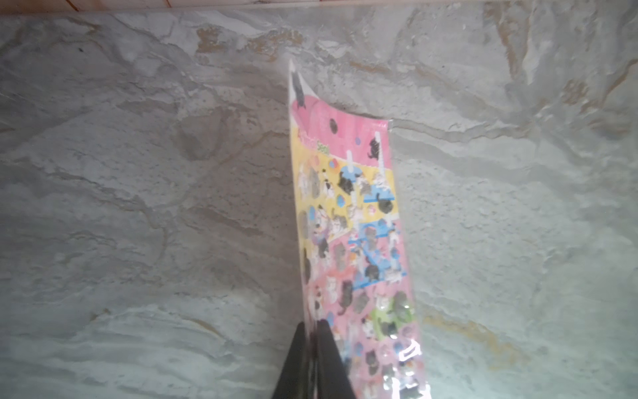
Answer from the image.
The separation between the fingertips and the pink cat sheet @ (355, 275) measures 4 centimetres.
